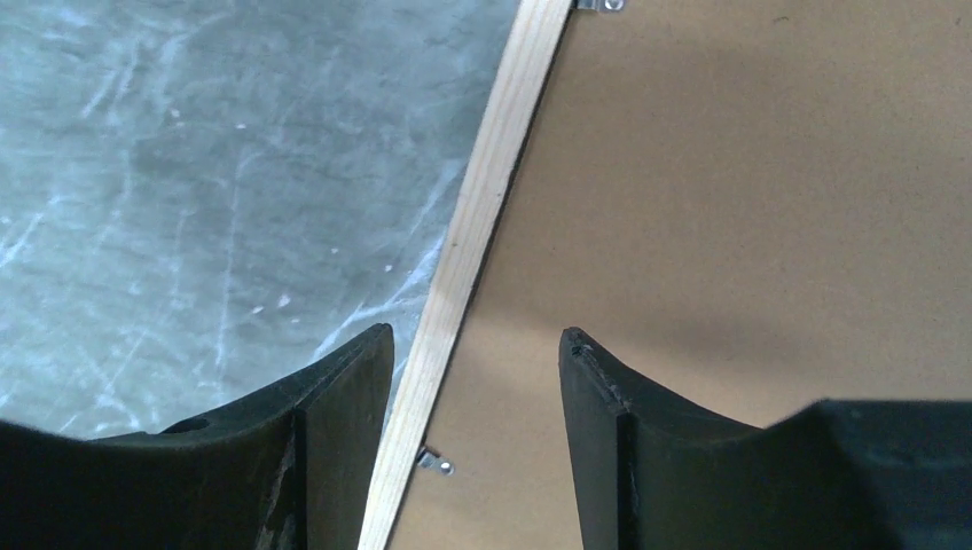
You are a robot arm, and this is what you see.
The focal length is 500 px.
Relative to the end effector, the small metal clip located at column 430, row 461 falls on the left.
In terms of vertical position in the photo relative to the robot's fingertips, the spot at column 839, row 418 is further down.
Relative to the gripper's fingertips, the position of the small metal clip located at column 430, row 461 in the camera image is lower.
